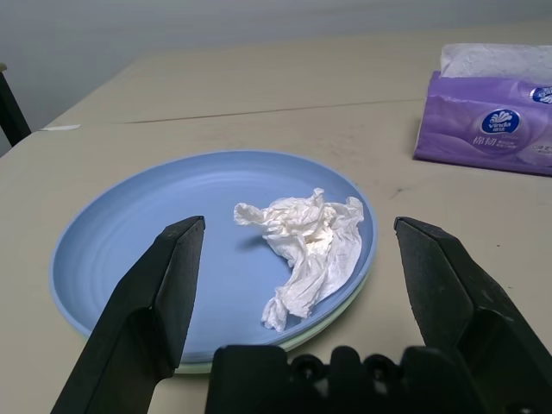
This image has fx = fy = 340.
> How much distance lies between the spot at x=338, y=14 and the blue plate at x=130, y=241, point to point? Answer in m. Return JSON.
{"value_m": 1.459}
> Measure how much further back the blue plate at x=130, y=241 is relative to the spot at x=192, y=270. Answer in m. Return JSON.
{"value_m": 0.125}
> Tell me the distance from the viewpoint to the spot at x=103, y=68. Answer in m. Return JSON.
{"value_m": 1.451}
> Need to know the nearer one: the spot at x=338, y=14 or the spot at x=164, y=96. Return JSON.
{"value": "spot at x=164, y=96"}
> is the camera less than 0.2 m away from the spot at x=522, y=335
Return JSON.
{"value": true}
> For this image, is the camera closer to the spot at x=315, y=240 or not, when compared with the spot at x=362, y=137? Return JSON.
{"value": true}
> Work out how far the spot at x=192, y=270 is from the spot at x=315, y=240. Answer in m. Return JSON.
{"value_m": 0.098}
